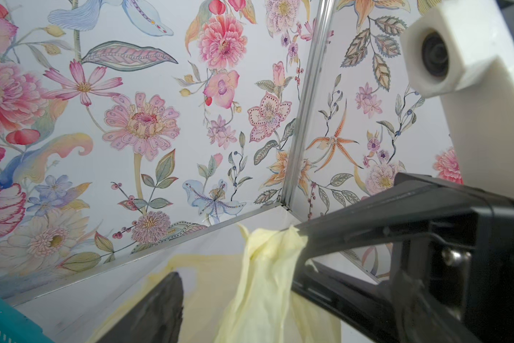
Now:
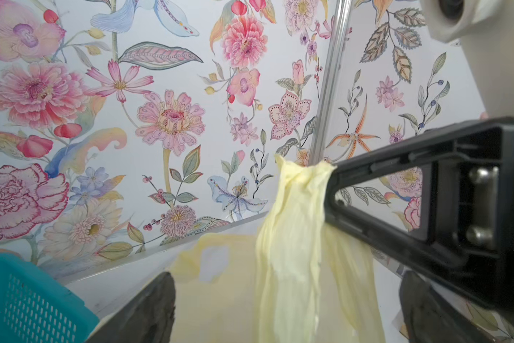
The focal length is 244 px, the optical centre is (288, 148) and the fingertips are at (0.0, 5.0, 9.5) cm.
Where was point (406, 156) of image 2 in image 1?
[380, 229]
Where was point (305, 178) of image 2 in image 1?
[273, 251]
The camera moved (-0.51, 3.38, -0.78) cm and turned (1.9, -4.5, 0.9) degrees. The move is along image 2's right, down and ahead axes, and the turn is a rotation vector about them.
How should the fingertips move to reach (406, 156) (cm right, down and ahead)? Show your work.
Match in image 1: (380, 229)
Lens distortion: small
With the camera's turn undone = (380, 229) rotated by (-1.9, 4.5, -0.9) degrees = (405, 239)
Disparity in y = 239 - 156 = 83 px
Pixels from centre = 239 - 148 = 91 px
Depth = (focal length × move down - pixels from centre × move ahead) / disparity = (244 × 3.38 - 91 × (-0.78)) / 83 = (824.72 - (-70.98)) / 83 = 895.7 / 83 = 10.8 cm
Right of the camera = (x - centre x) × depth / focal length = (406 - 288) × 10.8 / 244 = 5.2 cm
Down from the camera = (y - centre y) × depth / focal length = (156 - 148) × 10.8 / 244 = 0.4 cm
From the fingertips = (right, down, depth) - fingertips = (5.2, 0.4, 10.8) - (0.0, 5.0, 9.5) = (5.2, -4.6, 1.3) cm
Would closing now pinch that exact spot? no
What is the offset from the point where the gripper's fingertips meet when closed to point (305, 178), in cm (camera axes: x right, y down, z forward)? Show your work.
Match in image 1: (273, 251)
Lens distortion: small
With the camera's turn undone = (273, 251) rotated by (-1.9, 4.5, -0.9) degrees = (294, 261)
Disparity in y = 261 - 178 = 83 px
Pixels from centre = 261 - 148 = 113 px
Depth = (focal length × move down - pixels from centre × move ahead) / disparity = (244 × 3.38 - 113 × (-0.78)) / 83 = (824.72 - (-88.14)) / 83 = 912.86 / 83 = 11.0 cm
Right of the camera = (x - centre x) × depth / focal length = (305 - 288) × 11.0 / 244 = 0.8 cm
Down from the camera = (y - centre y) × depth / focal length = (178 - 148) × 11.0 / 244 = 1.4 cm
From the fingertips = (right, down, depth) - fingertips = (0.8, 1.4, 11.0) - (0.0, 5.0, 9.5) = (0.8, -3.6, 1.5) cm
Would closing now pinch that exact spot? no
